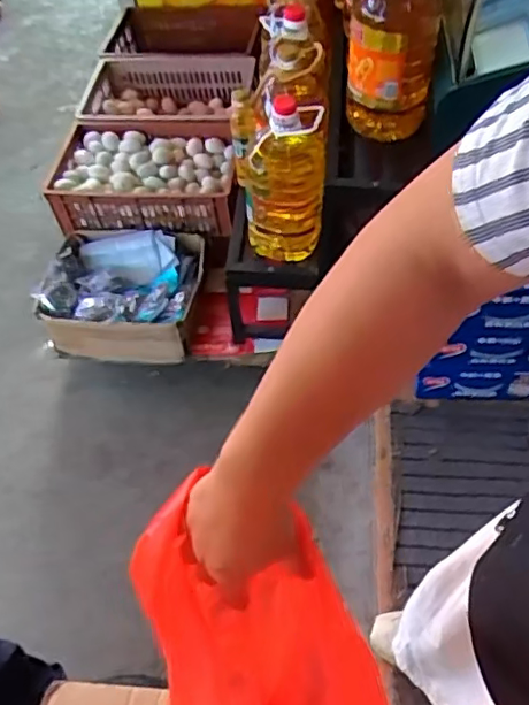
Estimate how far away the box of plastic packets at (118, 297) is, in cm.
157.0
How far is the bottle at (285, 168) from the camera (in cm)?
132.4
